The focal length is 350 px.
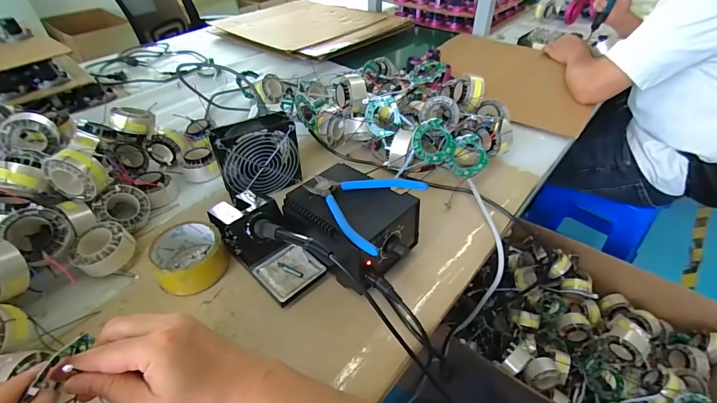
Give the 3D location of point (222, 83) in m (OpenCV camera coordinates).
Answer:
(-0.360, -0.314, 0.928)

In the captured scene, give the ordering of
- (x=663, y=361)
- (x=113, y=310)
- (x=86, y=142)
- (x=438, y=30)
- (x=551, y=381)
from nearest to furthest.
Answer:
(x=113, y=310), (x=86, y=142), (x=551, y=381), (x=663, y=361), (x=438, y=30)

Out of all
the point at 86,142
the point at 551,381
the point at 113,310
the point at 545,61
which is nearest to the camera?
the point at 113,310

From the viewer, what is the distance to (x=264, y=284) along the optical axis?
16.96 inches

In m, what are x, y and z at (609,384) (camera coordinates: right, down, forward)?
(0.479, 0.350, 0.670)

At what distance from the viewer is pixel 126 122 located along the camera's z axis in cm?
56.9

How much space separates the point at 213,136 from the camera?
50.1 cm

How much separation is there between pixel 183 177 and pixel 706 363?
1104 mm

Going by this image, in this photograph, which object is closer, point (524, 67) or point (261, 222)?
point (261, 222)

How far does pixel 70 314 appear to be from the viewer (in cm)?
41.3

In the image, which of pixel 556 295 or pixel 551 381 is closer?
pixel 551 381

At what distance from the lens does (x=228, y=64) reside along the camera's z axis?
1.029 metres

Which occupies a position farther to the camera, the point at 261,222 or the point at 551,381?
the point at 551,381

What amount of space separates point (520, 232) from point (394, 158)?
58.4 cm

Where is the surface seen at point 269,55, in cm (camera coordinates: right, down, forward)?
(-26.1, -42.9, 102.8)

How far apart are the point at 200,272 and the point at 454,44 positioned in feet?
3.524

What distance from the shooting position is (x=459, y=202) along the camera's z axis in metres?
0.552

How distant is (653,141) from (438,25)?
0.788 meters

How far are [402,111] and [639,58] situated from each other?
1.656 feet

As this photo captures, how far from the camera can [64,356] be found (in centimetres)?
26.6

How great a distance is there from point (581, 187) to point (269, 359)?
3.254 feet

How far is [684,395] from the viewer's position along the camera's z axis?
2.093 feet

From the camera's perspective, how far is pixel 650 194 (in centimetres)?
88.7
